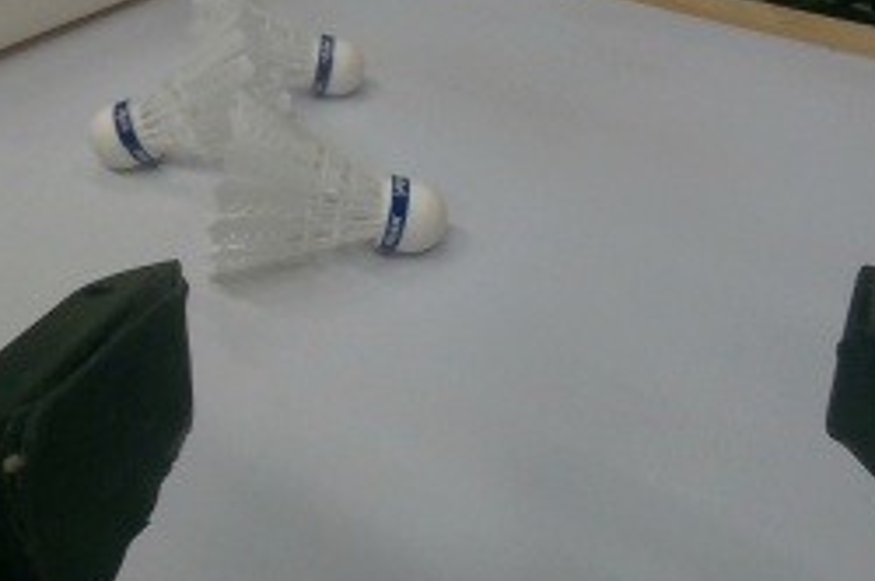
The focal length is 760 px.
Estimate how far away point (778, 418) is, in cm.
22.6
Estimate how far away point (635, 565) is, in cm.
19.1
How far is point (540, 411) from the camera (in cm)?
22.6
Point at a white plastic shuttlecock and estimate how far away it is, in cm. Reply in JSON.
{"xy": [302, 201], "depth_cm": 24.3}
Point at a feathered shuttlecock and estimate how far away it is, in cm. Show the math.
Position in the image: (169, 124)
Opposite edges: (165, 83), (213, 160)
Span in the image = sqrt((213 - 165)^2 + (160 - 83)^2) = 91 px
Physical span ≈ 3.4 cm
Depth = focal length * physical span / span in the image = 760 * 3.4 / 91 = 28.4 cm
